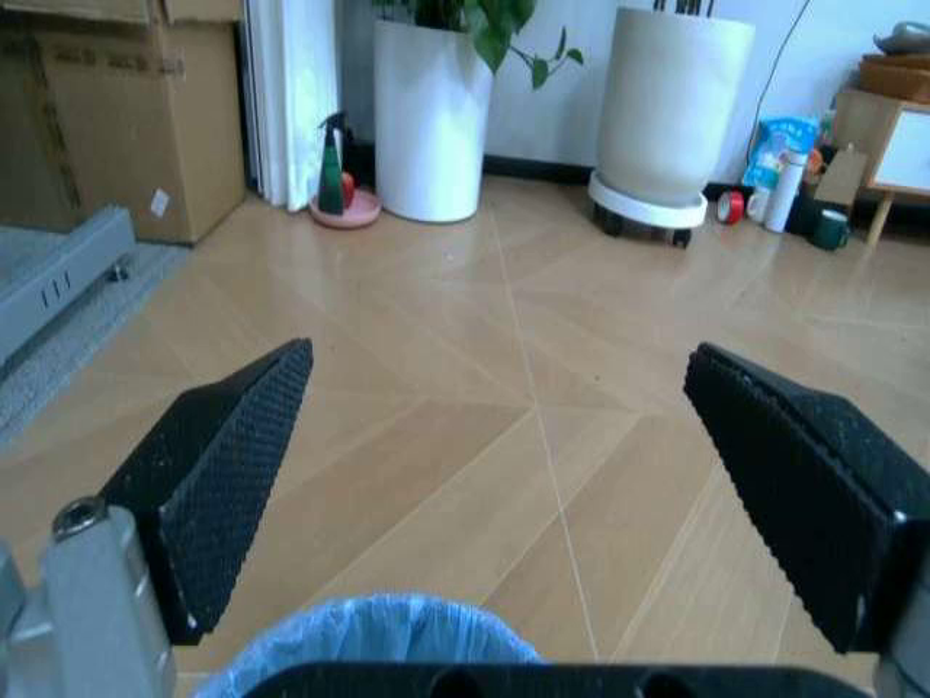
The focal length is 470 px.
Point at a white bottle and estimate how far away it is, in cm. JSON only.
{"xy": [786, 194], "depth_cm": 174.6}
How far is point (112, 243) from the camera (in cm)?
97.6
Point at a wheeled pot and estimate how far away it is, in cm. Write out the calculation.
Position in the image: (672, 109)
Opposite edges: (602, 113), (725, 136)
Apparent size = √((725 − 602)² + (136 − 113)²) = 125 px
Physical size ≈ 36.9 cm
Distance from the camera = focal length × physical size ÷ apparent size = 470 × 36.9 ÷ 125 = 138.7 cm
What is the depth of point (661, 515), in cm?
71.6
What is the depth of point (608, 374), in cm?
97.3
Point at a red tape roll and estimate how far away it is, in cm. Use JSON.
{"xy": [730, 208], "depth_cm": 177.2}
